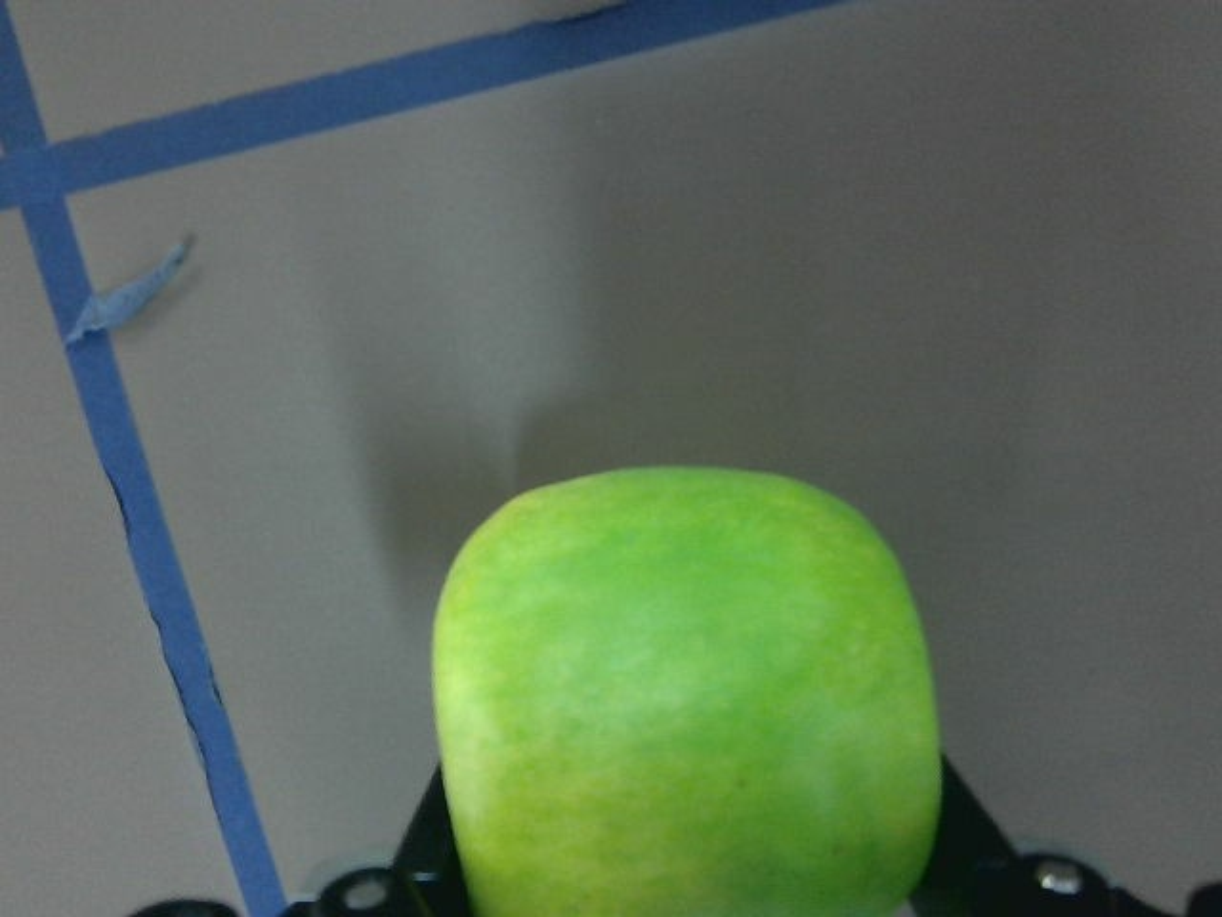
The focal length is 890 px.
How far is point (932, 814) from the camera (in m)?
0.124
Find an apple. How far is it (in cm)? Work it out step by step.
Position in the image: (684, 686)
Opposite edges: (436, 691), (932, 691)
Span in pixels = 932 - 436 = 496 px
Real span ≈ 7.0 cm
Depth = focal length * real span / span in pixels = 890 * 7.0 / 496 = 12.6 cm
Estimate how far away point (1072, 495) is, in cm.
18.1
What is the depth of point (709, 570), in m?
0.122
